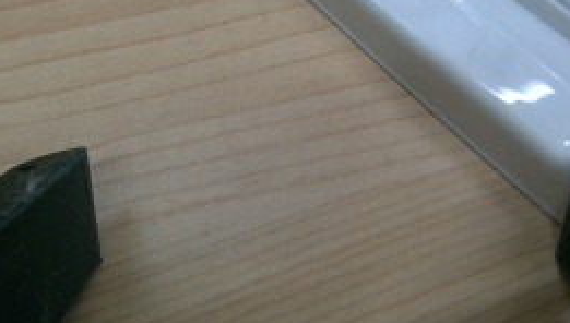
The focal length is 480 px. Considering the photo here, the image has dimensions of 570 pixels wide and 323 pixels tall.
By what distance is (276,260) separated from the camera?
96 millimetres

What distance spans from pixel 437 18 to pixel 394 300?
63 millimetres

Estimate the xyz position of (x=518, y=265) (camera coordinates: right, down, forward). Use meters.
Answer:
(0.047, 0.021, 0.096)

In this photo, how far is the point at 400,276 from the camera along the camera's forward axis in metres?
0.10

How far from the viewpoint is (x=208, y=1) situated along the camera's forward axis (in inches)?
4.83

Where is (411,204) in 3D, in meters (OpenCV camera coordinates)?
(0.027, 0.009, 0.101)

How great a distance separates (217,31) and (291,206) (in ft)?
0.16

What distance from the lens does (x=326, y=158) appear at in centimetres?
10.5

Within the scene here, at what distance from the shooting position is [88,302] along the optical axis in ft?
0.30

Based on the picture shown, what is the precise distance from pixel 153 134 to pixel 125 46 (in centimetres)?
2.6

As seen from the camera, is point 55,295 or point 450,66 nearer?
point 55,295

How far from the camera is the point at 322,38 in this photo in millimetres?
118

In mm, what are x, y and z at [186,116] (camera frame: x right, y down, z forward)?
(-23, -10, 109)

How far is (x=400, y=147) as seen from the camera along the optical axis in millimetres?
106

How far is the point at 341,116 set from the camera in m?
0.11

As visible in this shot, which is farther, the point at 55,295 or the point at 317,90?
the point at 317,90

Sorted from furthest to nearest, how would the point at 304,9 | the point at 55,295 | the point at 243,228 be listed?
the point at 304,9 > the point at 243,228 > the point at 55,295

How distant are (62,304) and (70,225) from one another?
0.040 feet

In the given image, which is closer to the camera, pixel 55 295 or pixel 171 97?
pixel 55 295

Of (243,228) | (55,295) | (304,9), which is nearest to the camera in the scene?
(55,295)

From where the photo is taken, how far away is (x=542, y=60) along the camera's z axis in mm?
111

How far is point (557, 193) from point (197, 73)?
0.273 feet

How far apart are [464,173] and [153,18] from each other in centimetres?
8.4
